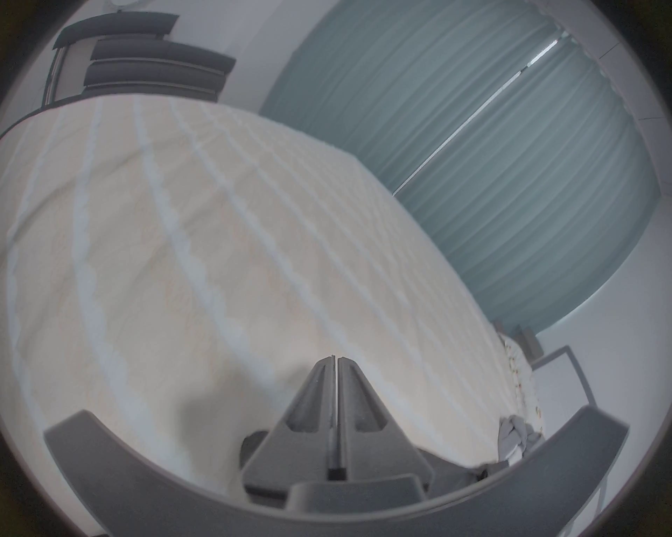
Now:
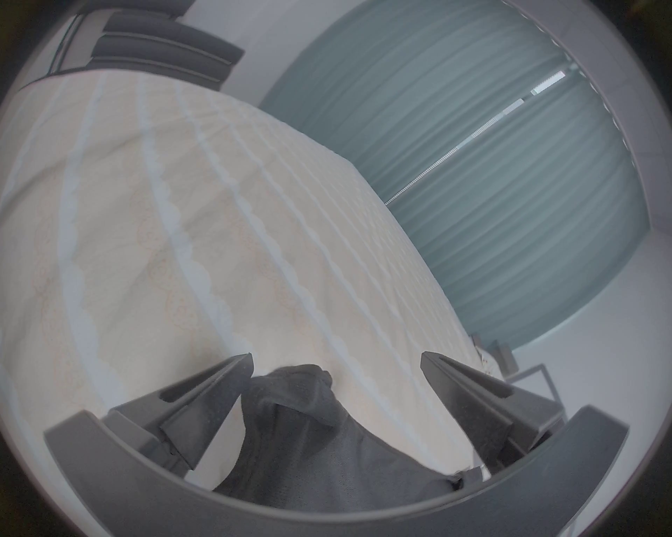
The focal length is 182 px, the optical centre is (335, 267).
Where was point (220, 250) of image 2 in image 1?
[216, 243]
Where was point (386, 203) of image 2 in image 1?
[396, 191]
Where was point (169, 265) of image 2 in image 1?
[169, 259]
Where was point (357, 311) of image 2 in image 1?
[359, 297]
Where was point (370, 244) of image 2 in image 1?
[375, 232]
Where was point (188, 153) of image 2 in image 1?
[185, 162]
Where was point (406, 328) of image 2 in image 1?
[416, 313]
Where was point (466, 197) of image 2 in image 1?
[475, 178]
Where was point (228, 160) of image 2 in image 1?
[223, 164]
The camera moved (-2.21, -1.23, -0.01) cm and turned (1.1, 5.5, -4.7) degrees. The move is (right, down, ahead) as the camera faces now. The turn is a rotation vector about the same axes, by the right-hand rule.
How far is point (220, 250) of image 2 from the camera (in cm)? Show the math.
Same point in image 1: (216, 243)
Lens distortion: too large to triangulate
Depth by eye: about 12.4 cm
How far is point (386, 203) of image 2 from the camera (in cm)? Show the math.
Same point in image 1: (396, 191)
Lens distortion: small
With the camera's turn undone = (396, 191) rotated by (-1.1, -5.5, 4.7) degrees = (382, 201)
Disparity in x = 382 - 386 = -4 px, too small to triangulate
Depth by eye: about 124.8 cm
